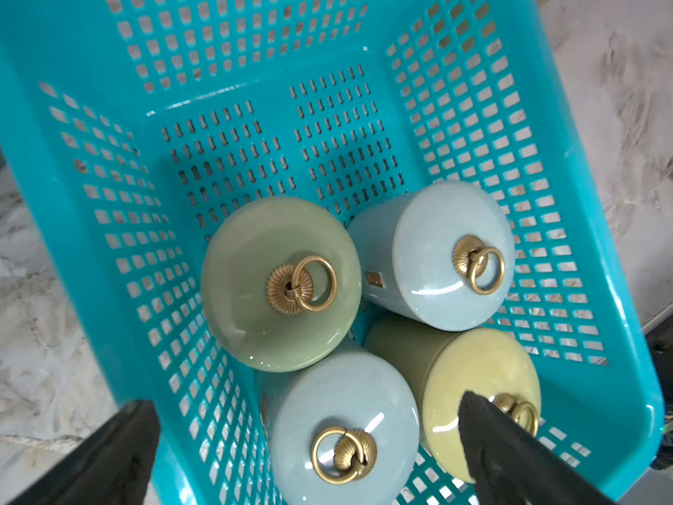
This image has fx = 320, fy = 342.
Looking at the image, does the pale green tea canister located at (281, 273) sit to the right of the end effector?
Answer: No
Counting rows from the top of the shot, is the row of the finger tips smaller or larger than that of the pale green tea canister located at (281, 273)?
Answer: Larger
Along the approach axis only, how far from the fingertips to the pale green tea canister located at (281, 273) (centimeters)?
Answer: Approx. 5 cm
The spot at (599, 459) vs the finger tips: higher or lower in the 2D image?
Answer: Lower
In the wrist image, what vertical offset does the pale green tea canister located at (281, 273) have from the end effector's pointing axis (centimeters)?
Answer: Up by 1 cm
